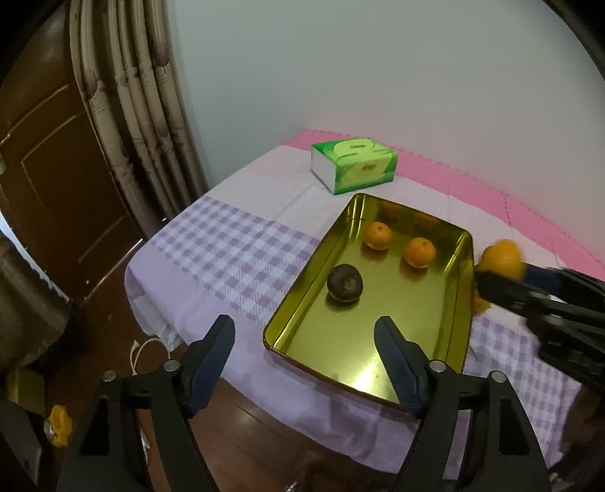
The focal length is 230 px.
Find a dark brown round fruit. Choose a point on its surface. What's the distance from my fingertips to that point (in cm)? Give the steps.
Where the fingertips would meet: pixel (303, 317), depth ≈ 13.1 cm
Dark brown round fruit: pixel (345, 284), depth ≈ 23.8 cm
Ahead = object depth − fingertip depth = 23.8 − 13.1 = 10.7 cm
Right of the fingertips ≈ 4.4 cm
Down from the fingertips ≈ -0.6 cm
Distance = √(ahead² + right² + down²) = √(10.7² + 4.4² + (-0.6)²) = 11.6 cm
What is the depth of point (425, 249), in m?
0.256
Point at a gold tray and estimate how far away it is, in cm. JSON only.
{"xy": [324, 337], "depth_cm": 22.8}
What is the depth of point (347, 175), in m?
0.360
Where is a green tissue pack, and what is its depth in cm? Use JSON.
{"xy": [351, 164], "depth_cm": 34.9}
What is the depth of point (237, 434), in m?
0.538
